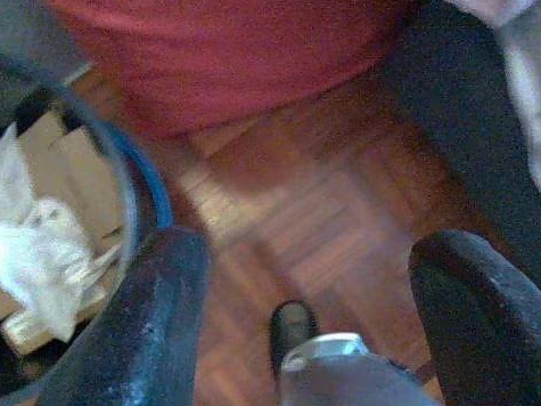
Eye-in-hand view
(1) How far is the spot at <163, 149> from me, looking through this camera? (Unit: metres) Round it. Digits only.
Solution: 0.65
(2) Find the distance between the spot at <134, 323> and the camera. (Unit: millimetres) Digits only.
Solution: 64
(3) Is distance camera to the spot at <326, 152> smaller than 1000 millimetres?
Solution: Yes.
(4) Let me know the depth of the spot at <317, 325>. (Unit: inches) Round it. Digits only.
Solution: 25
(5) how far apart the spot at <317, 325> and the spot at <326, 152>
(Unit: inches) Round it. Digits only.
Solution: 10
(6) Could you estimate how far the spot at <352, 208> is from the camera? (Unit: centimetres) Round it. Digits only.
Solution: 65
